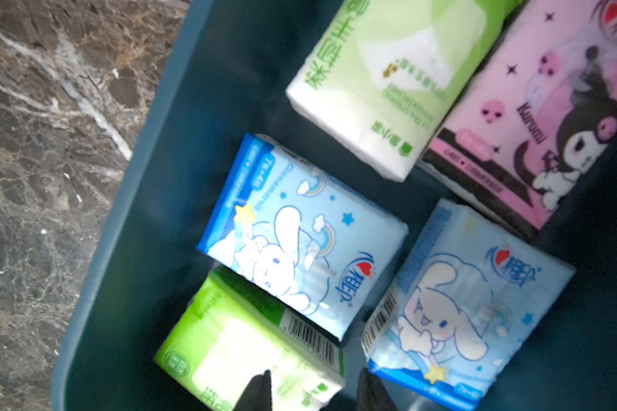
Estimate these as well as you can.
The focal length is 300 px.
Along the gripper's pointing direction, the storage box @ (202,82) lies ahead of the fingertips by 1.1 inches.
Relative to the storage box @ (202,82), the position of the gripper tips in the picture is lower.
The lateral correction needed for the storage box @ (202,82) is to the left.
